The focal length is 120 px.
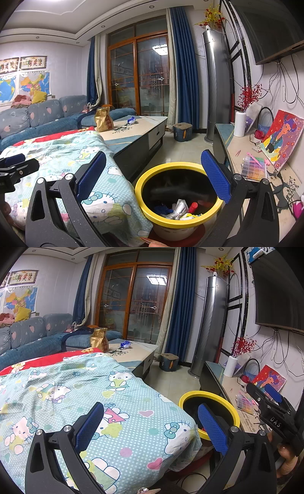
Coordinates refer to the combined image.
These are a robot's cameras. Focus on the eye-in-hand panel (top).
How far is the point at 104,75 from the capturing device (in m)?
2.683

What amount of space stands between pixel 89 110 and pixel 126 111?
3.481 ft

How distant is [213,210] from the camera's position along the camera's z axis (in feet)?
0.615

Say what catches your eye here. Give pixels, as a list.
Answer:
- yellow-rimmed bin (176, 224)

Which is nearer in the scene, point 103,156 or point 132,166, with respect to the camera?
point 103,156

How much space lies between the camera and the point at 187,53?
1731mm

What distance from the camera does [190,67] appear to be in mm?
1789

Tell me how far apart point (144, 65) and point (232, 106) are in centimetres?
201.0

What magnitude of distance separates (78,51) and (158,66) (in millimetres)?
2757

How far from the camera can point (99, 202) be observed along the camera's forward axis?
0.186 metres

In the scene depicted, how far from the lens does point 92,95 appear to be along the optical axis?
2.583 m

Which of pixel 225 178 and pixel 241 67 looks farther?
pixel 241 67

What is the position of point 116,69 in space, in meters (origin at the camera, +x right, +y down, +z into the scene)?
(-0.918, -1.318, 2.690)

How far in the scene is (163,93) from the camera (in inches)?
97.05

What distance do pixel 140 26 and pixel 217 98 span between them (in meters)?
2.433

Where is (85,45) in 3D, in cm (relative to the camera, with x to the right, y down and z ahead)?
(-214.6, -245.7, 275.7)

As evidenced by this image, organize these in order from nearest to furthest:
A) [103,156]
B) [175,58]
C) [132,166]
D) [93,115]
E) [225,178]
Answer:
1. [225,178]
2. [103,156]
3. [132,166]
4. [175,58]
5. [93,115]

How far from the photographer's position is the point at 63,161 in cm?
32.3
